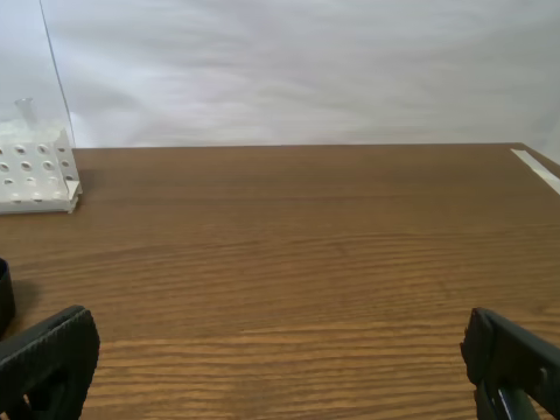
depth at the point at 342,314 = 33.2 centimeters
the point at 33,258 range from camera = 37.5 centimeters
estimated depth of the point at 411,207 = 49.1 centimeters
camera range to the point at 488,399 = 8.7 centimeters
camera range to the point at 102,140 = 59.3 centimeters
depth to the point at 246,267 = 37.8 centimeters
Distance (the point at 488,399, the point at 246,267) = 30.3 centimeters
